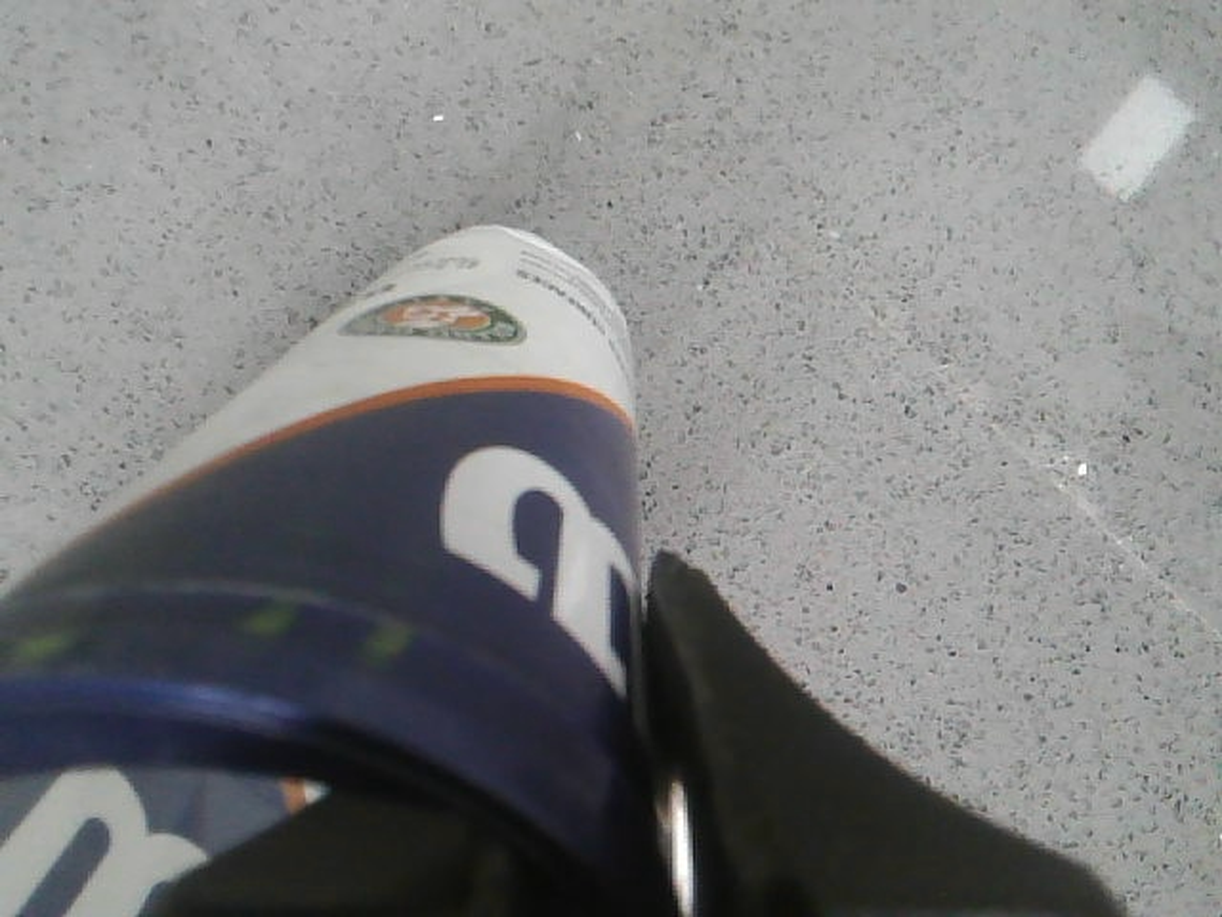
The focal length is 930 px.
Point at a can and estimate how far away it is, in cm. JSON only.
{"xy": [371, 583], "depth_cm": 7.8}
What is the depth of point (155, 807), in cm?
8.2
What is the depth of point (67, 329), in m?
0.271
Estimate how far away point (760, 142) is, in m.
0.313
